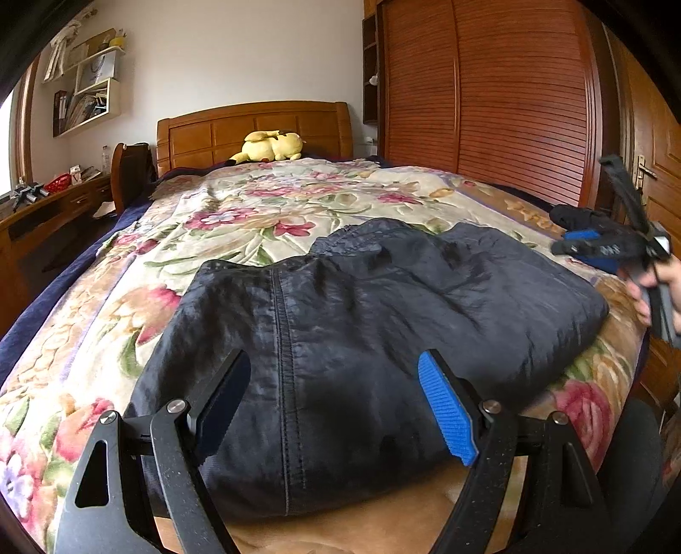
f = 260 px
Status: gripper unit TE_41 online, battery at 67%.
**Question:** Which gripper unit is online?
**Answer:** Gripper unit TE_41 is online.

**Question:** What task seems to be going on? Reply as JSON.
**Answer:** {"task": "folding or arranging a dark garment on a bed"}

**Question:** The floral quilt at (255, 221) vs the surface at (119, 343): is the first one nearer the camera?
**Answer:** no

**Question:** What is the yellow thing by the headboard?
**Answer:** A plush toy

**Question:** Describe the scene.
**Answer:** A bedroom has a wooden bed with a flowered cover, and a dark garment lies on top of it. Gripper jaws reach in from the bottom, and a hand holds another gripper device at the right. A desk and wall shelves are on the left, with a large wooden wardrobe behind the bed on the right.

